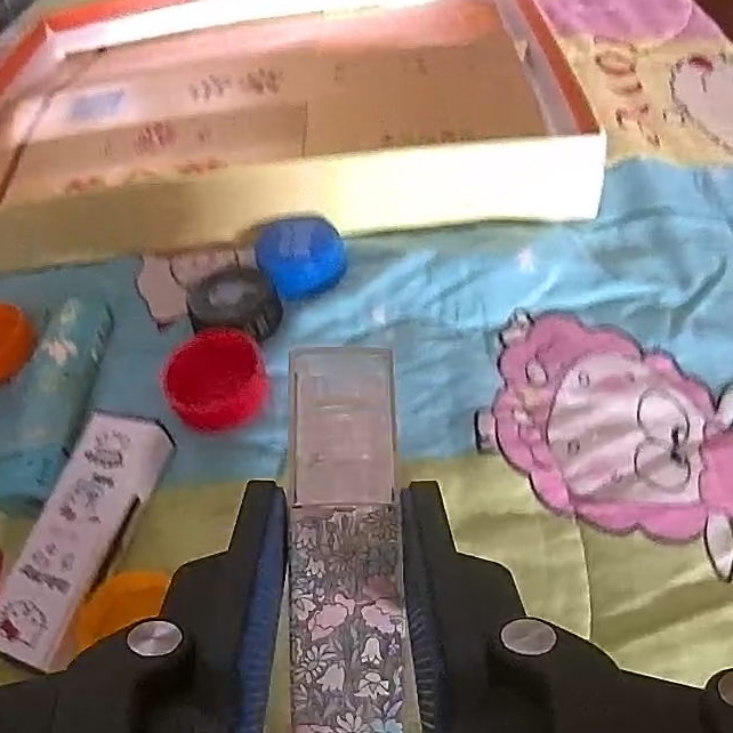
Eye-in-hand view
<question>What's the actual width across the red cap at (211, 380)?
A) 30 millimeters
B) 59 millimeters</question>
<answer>A) 30 millimeters</answer>
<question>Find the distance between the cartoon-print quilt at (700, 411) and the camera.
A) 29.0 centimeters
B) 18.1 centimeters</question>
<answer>B) 18.1 centimeters</answer>
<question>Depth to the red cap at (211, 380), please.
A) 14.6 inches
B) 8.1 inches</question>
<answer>B) 8.1 inches</answer>
